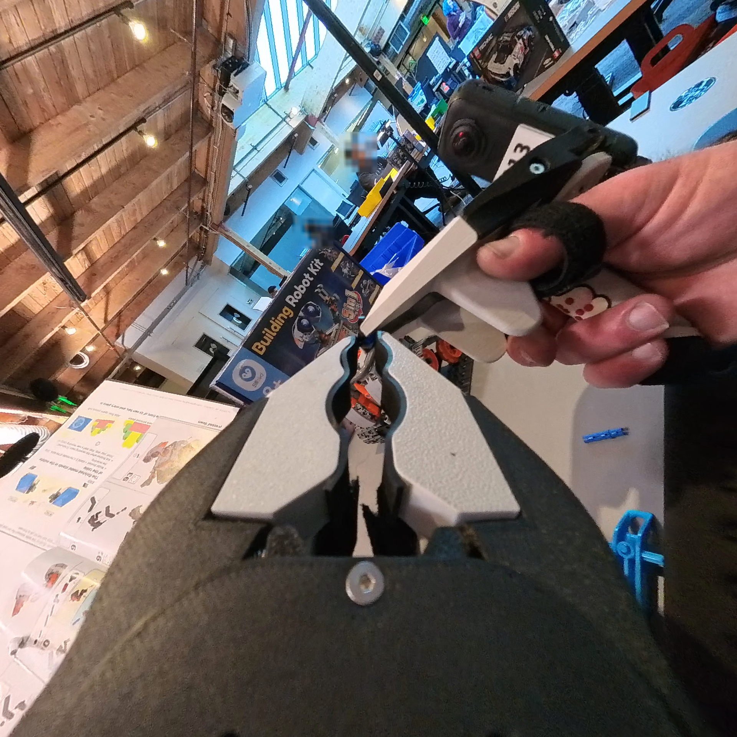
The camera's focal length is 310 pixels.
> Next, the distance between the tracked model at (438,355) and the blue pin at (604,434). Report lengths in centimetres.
19.7 centimetres
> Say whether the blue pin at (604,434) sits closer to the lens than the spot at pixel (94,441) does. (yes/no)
yes
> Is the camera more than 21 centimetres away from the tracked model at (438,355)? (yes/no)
yes
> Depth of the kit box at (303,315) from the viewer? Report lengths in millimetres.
502 millimetres
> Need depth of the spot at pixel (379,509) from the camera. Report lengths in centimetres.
34.1 centimetres
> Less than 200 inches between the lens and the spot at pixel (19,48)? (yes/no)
yes
